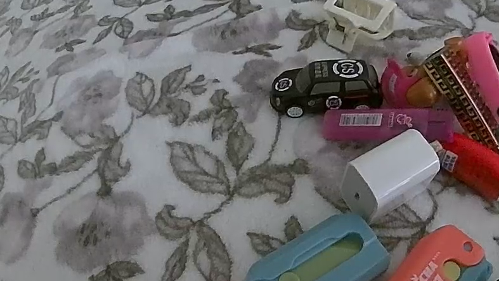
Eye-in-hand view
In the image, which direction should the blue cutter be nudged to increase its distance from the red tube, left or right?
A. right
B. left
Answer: B. left
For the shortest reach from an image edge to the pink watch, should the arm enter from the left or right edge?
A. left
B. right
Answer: B. right
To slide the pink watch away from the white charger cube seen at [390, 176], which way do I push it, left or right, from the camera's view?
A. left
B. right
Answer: B. right
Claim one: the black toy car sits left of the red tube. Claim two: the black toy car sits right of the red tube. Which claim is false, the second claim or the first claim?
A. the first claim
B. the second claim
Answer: B. the second claim
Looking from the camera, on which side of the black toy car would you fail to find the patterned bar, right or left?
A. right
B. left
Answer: B. left
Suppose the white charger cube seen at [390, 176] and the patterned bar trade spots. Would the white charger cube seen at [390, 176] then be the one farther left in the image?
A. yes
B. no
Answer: B. no
